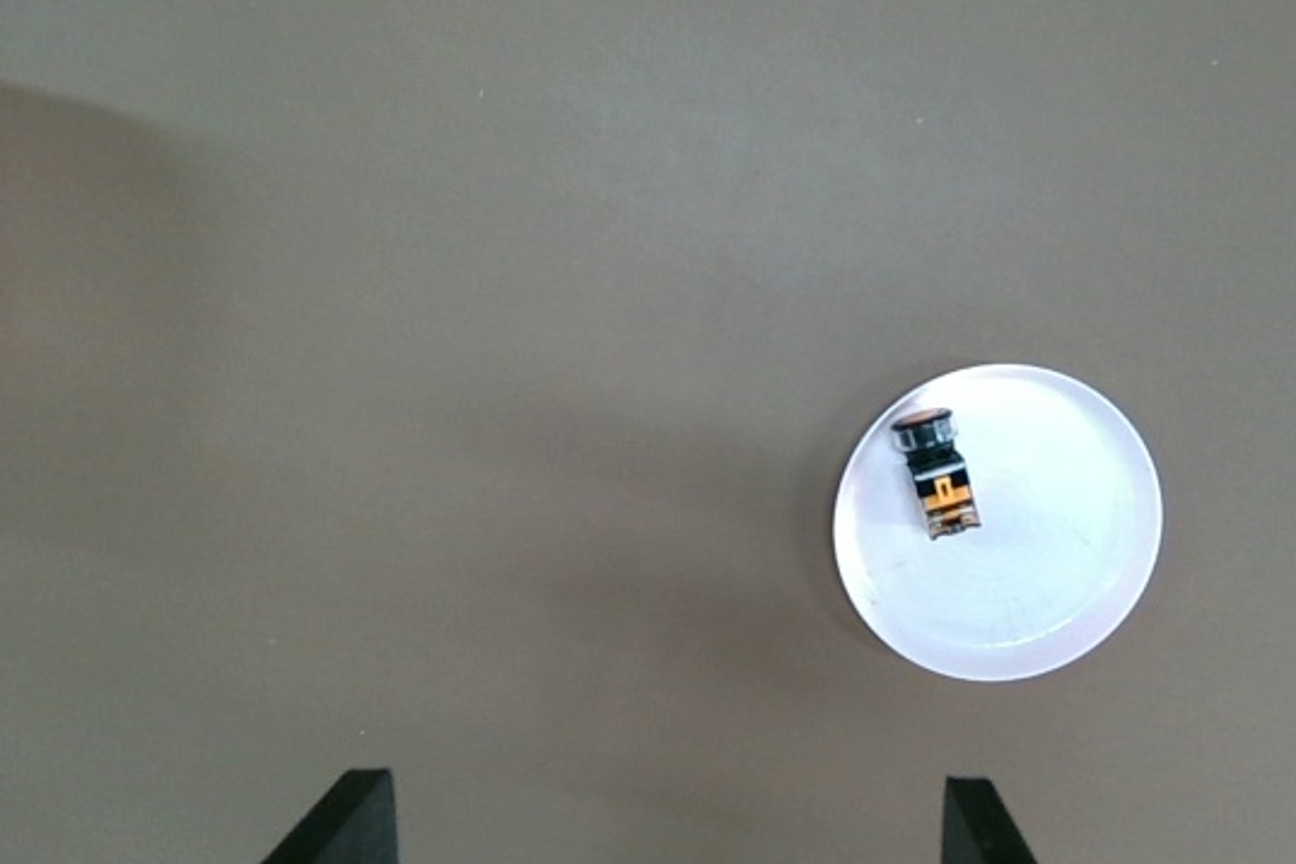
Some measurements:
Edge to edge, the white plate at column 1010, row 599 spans 0.188 metres.
